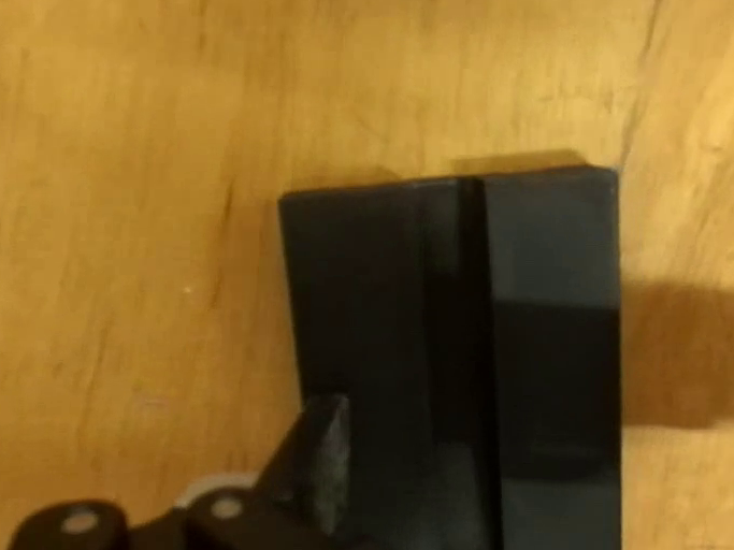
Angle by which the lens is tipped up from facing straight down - 13°
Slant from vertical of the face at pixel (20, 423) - 90°
